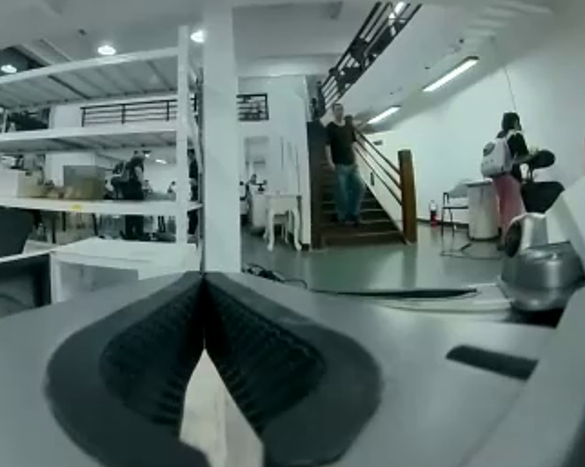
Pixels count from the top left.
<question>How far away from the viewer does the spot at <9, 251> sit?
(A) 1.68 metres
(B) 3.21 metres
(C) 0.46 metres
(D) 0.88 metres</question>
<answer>(D)</answer>
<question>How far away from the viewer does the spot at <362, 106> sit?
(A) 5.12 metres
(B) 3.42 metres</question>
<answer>(A)</answer>
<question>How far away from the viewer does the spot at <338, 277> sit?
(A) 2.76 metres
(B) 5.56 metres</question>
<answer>(A)</answer>
